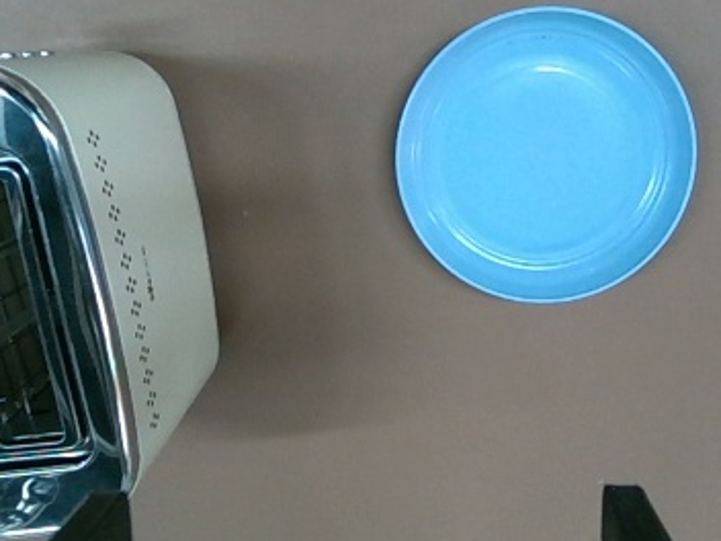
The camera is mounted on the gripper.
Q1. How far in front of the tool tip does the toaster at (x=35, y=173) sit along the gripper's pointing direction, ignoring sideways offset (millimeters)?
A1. 214 millimeters

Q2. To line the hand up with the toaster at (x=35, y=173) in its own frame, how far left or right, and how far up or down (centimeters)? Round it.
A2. left: 17 centimeters, up: 6 centimeters

